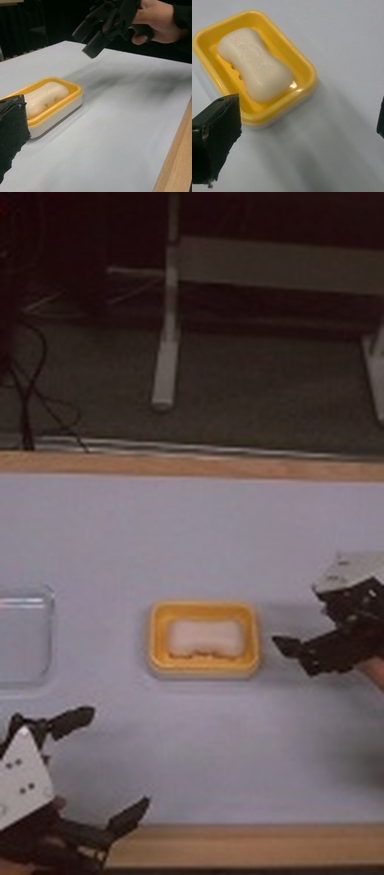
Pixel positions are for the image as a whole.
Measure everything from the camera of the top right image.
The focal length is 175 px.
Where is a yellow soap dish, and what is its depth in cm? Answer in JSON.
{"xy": [304, 72], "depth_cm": 19.0}
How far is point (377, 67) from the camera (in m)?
0.236
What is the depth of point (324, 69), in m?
0.228
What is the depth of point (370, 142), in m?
0.191
